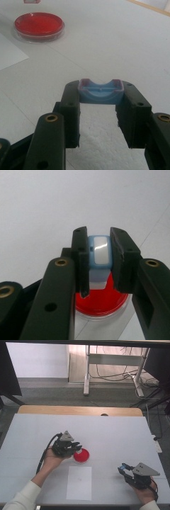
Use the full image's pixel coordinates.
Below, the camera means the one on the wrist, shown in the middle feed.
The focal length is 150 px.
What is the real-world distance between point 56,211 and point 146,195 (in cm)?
16.5

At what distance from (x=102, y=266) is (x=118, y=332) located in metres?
0.096

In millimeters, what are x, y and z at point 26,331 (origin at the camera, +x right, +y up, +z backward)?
(-17, -22, -45)

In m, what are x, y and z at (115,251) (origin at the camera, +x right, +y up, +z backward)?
(0.019, 0.002, -0.096)

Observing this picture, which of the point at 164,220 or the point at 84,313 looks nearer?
the point at 84,313

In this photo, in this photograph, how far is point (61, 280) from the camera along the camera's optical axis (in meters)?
0.067

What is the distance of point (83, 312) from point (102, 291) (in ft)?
0.099

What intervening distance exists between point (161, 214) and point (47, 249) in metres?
0.193

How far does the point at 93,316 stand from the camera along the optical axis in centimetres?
15.1

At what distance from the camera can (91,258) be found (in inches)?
3.91

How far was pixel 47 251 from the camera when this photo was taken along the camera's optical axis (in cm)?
20.4

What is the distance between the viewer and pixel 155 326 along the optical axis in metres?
0.061

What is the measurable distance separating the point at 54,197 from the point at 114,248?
19.6 cm

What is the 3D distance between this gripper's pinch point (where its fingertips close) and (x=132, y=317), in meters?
0.102

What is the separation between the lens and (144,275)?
0.235ft

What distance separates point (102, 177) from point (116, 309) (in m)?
0.249

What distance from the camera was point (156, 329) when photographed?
0.200ft

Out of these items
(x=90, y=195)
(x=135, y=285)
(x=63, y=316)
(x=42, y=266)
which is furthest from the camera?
(x=90, y=195)

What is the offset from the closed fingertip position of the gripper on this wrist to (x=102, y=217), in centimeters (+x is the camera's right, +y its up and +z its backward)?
(2.0, 5.4, -13.2)

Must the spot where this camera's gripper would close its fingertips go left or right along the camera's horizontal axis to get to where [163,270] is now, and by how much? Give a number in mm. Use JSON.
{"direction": "right", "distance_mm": 30}

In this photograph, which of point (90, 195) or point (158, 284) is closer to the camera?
point (158, 284)

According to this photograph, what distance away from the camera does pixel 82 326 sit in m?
0.158

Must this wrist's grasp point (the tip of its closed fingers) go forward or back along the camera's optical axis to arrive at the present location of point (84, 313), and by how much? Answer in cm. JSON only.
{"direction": "forward", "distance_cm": 4.4}

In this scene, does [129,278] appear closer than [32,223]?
Yes

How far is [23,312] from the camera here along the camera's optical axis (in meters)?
0.065

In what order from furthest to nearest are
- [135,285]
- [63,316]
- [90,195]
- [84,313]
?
[90,195] → [84,313] → [135,285] → [63,316]

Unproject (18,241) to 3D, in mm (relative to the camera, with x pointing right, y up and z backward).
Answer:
(-89, 18, -209)
